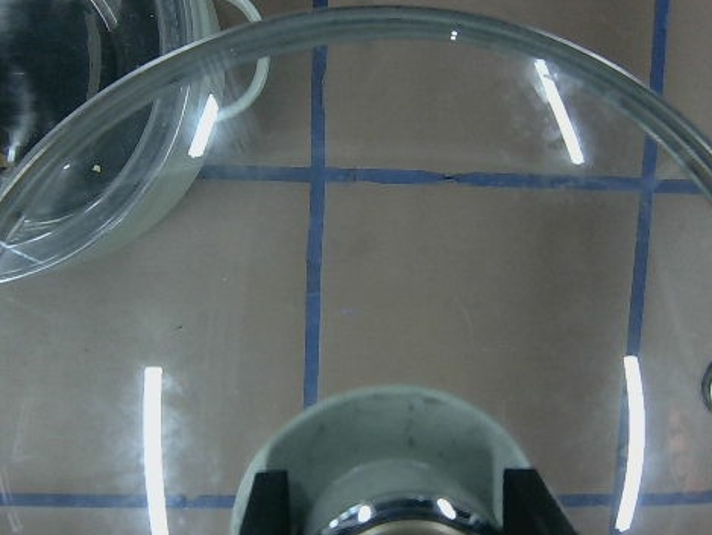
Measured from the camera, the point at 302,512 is 14.8 centimeters away.
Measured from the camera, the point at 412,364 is 51.3 centimeters away.
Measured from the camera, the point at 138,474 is 49.3 centimeters away.
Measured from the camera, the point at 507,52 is 19.8 centimeters away.
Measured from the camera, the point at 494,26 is 19.3 centimeters away.
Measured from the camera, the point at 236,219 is 48.7 centimeters away.
